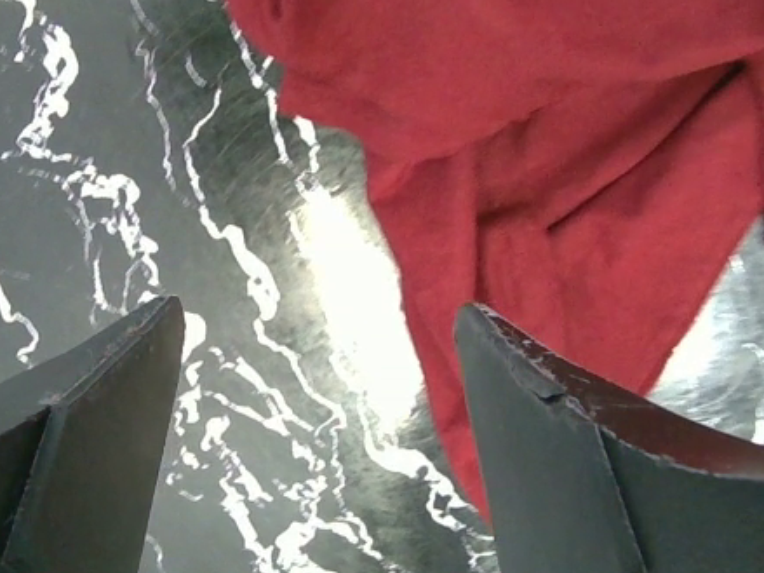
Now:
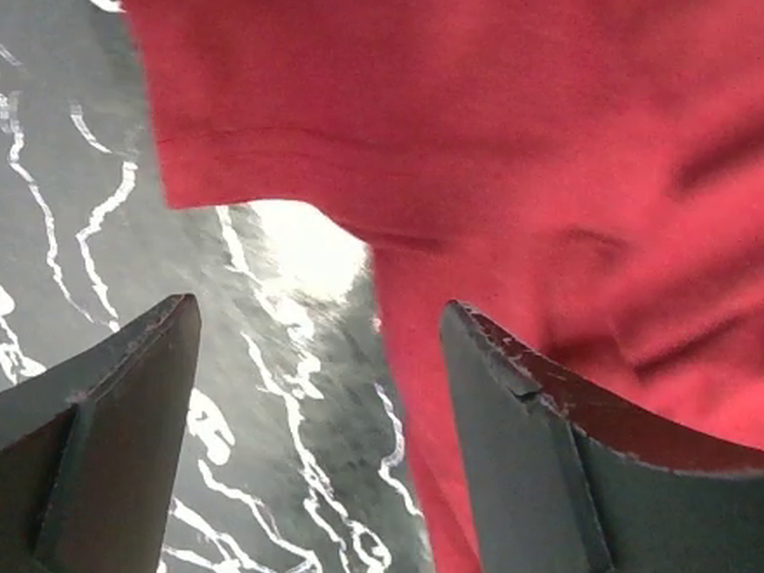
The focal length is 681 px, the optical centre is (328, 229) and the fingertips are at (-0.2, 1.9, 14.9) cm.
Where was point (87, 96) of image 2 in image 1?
[195, 51]
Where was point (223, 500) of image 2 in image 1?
[269, 354]
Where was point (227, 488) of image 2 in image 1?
[273, 343]
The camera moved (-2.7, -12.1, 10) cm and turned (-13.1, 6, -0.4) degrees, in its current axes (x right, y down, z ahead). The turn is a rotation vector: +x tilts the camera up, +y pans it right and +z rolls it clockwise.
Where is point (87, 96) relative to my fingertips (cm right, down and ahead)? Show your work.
Match in image 1: (195, 51)
Lens distortion: small
Without the rotation = (195, 51) rotated by (13.1, -6, 0.4) degrees = (104, -139)
Parallax in y = -139 − 96 = -235 px
Pixels from centre = -139 − 229 = -368 px
Depth = (focal length × move down − pixels from centre × move ahead) / parallax = (681 × (-12.1) − (-368) × 10) / (-235) = (-8240.1 − (-3680)) / (-235) = -4560.1 / (-235) = 19.4 cm
Right of the camera = (x − centre x) × depth / focal length = (87 − 328) × 19.4 / 681 = -6.9 cm
Down from the camera = (y − centre y) × depth / focal length = (96 − 229) × 19.4 / 681 = -3.8 cm
From the fingertips = (right, down, depth) − fingertips = (-6.9, -3.8, 19.4) − (-0.2, 1.9, 14.9) = (-6.7, -5.7, 4.5) cm
Would the fingertips close on that exact spot? no
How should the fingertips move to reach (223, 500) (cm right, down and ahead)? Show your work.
Match in image 1: (269, 354)
Lens distortion: small
Without the rotation = (269, 354) rotated by (13.1, -6, 0.4) degrees = (197, 197)
Parallax in y = 197 − 500 = -303 px
Pixels from centre = 197 − 229 = -32 px
Depth = (focal length × move down − pixels from centre × move ahead) / parallax = (681 × (-12.1) − (-32) × 10) / (-303) = (-8240.1 − (-320)) / (-303) = -7920.1 / (-303) = 26.1 cm
Right of the camera = (x − centre x) × depth / focal length = (223 − 328) × 26.1 / 681 = -4.0 cm
Down from the camera = (y − centre y) × depth / focal length = (500 − 229) × 26.1 / 681 = 10.4 cm
From the fingertips = (right, down, depth) − fingertips = (-4.0, 10.4, 26.1) − (-0.2, 1.9, 14.9) = (-3.8, 8.5, 11.2) cm
Would the fingertips close on that exact spot? no
